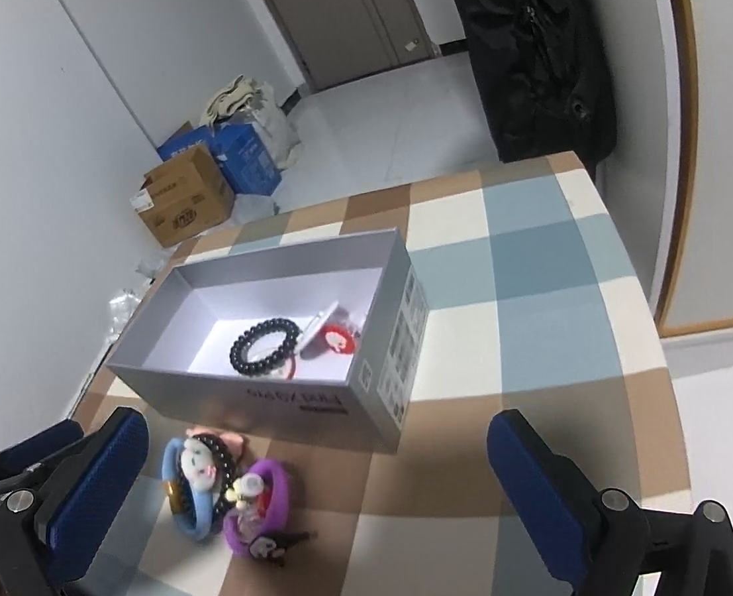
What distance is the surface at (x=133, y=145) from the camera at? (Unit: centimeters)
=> 117.8 centimeters
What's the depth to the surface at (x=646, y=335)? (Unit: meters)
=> 0.176 meters
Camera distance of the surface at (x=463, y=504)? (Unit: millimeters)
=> 159 millimeters
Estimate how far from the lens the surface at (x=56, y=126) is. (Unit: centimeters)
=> 88.0 centimeters
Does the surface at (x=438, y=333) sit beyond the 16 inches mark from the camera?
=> no
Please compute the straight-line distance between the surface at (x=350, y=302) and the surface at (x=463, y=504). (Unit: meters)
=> 0.144 meters
